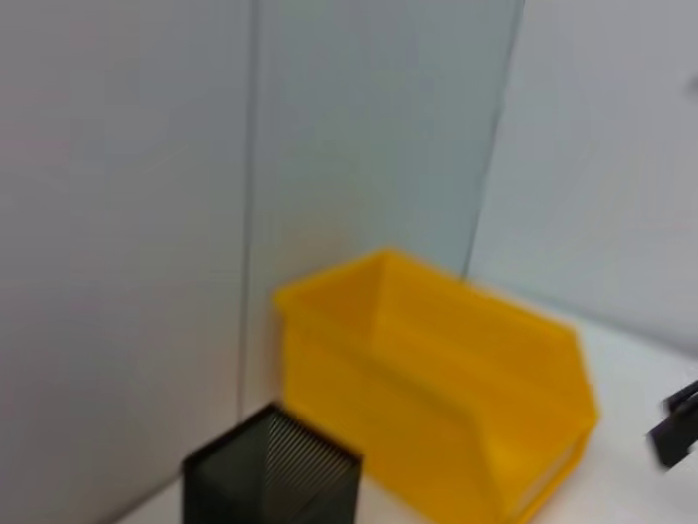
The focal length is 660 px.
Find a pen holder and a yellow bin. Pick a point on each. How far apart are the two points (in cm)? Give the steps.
Pen holder: at (274, 480), depth ≈ 40.6 cm
Yellow bin: at (436, 394), depth ≈ 42.1 cm
Gap across the image ≈ 11.2 cm
Depth gap = 42.1 - 40.6 = 1.5 cm
Total distance = √(gap across the image² + depth gap²) = √(11.2² + 1.5²) = 11.3 cm
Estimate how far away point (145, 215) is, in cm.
38.9
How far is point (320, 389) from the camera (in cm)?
50.0
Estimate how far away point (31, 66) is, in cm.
30.9
